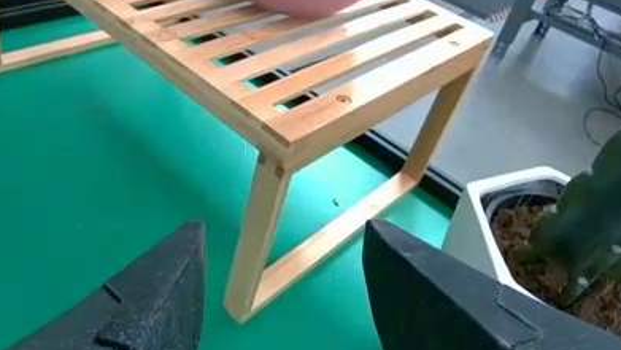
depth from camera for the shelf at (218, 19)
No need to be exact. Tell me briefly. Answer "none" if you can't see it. The distance between the lens and the shelf at (218, 19) is 36 cm.
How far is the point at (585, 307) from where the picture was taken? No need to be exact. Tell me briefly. The point at (585, 307) lies at roughly 27 cm from the camera.
